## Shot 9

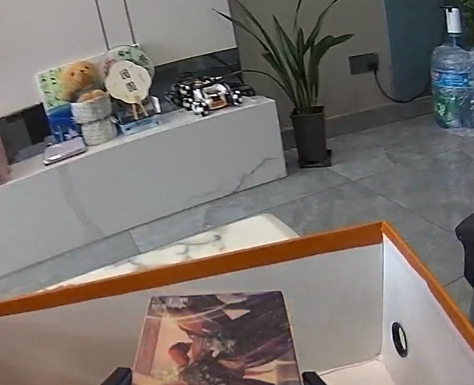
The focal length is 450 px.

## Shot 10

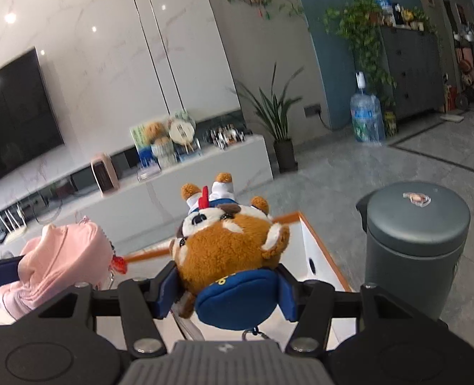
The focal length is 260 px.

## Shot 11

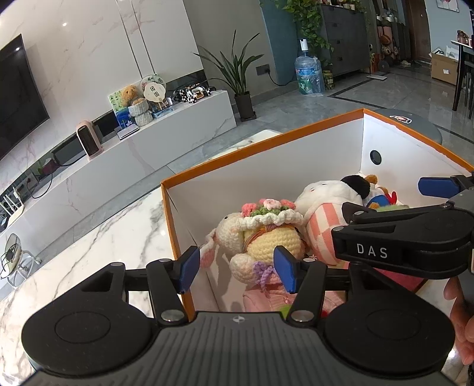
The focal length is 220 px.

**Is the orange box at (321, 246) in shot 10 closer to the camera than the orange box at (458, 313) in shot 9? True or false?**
False.

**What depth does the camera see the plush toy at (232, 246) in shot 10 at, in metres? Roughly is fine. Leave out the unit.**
0.1

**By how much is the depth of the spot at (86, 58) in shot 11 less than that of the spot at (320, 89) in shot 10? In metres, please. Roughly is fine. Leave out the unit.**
1.1

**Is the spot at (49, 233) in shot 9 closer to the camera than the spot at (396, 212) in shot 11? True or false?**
False.

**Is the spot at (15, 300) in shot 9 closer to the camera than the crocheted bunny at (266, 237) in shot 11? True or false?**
False.

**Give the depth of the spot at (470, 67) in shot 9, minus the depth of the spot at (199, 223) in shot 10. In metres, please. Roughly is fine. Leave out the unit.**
1.7

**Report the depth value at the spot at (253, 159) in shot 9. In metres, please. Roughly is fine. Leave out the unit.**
1.6

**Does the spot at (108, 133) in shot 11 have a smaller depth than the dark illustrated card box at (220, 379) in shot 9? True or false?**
False.

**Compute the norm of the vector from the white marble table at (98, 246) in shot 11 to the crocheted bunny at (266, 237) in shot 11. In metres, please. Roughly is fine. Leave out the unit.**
0.3

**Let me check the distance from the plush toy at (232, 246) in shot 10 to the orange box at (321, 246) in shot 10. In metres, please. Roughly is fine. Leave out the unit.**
0.2

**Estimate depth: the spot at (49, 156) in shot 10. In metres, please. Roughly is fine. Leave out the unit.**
1.5

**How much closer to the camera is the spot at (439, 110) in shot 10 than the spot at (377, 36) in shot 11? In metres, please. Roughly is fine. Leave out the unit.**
0.4

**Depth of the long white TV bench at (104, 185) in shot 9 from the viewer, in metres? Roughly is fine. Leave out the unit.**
1.5

